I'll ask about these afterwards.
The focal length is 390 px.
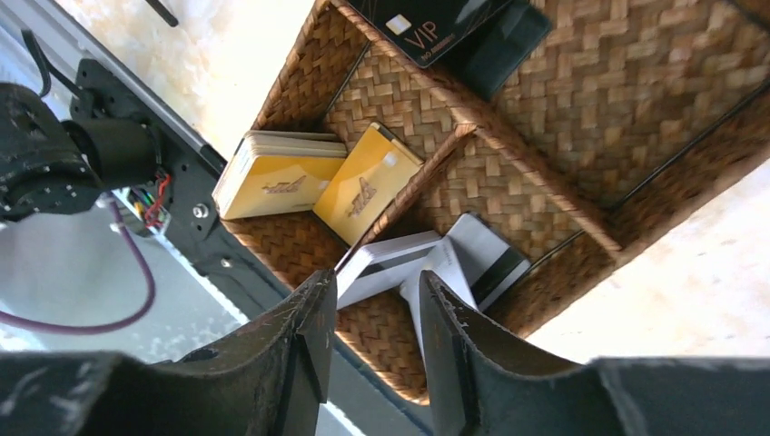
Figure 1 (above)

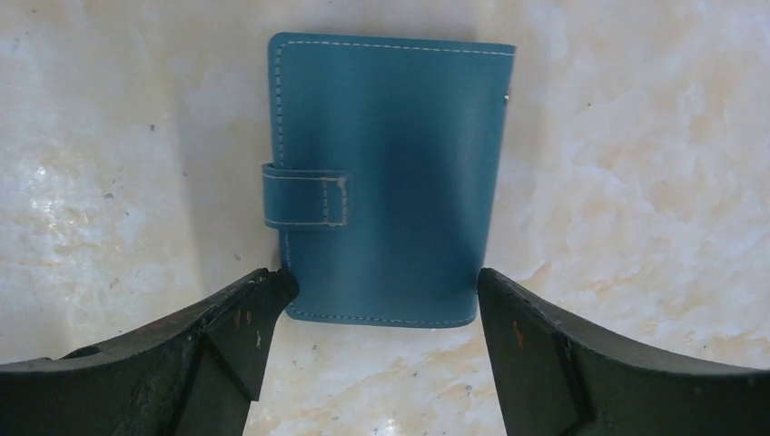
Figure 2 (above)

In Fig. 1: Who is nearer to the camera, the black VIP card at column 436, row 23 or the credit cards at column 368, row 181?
Depth-wise, of the black VIP card at column 436, row 23 and the credit cards at column 368, row 181, the nearer is the black VIP card.
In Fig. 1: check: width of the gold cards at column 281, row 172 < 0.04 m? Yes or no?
no
